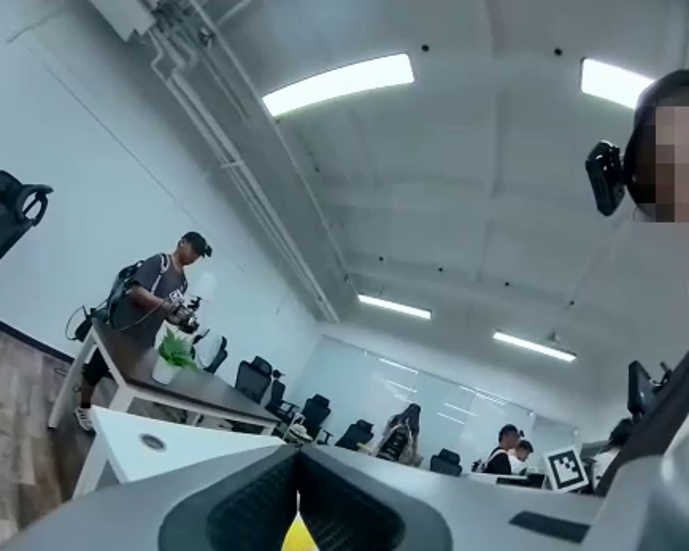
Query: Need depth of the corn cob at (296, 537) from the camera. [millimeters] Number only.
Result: 258
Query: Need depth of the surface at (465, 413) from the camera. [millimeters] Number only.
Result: 3557
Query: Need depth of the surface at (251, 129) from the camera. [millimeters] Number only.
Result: 2648
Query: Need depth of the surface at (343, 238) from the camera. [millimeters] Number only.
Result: 4695
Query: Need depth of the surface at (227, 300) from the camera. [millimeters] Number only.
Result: 3203
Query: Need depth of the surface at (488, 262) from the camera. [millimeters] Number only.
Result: 3552
